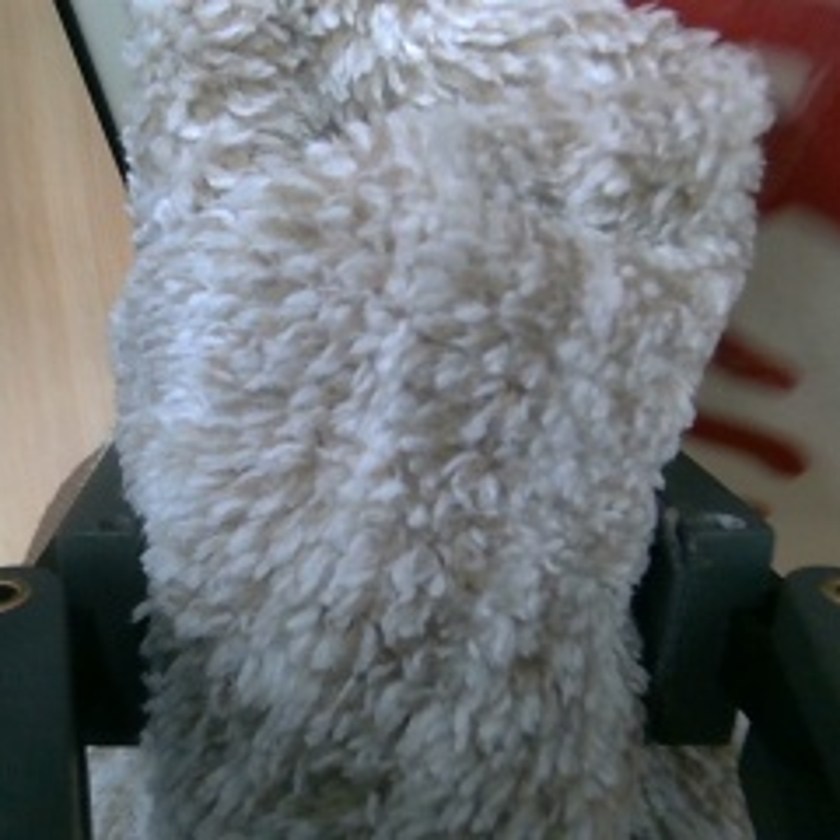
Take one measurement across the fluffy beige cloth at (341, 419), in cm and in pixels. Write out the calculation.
Actual size ≈ 5.5 cm
Endpoints: (115, 414), (685, 428)
Size in the image = √((685 - 115)² + (428 - 414)²) = 570 px
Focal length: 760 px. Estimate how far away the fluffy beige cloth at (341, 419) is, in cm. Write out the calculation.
Distance = focal length × actual size / size in the image = 760 × 5.5 / 570 = 7.3 cm
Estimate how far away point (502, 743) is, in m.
0.068
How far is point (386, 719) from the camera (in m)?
0.067
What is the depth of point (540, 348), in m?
0.068
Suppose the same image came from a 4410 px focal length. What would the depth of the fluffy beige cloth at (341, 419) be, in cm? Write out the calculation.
Distance = focal length × actual size / size in the image = 4410 × 5.5 / 570 = 42.6 cm
